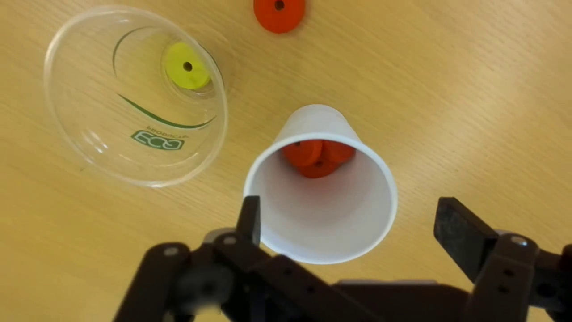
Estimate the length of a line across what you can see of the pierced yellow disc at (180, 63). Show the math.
Physical size ≈ 3.8 cm
Edges: (167, 50), (203, 86)
Size in pixels = √((203 − 167)² + (86 − 50)²) = 51 px
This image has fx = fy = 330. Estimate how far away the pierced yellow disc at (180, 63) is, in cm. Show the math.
Depth = focal length × physical size ÷ size in pixels = 330 × 3.8 ÷ 51 = 24.6 cm
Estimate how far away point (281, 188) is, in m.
0.255
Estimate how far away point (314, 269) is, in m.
0.359
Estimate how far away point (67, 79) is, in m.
0.173
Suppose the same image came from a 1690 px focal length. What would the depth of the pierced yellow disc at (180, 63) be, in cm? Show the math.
Depth = focal length × physical size ÷ size in pixels = 1690 × 3.8 ÷ 51 = 125.9 cm
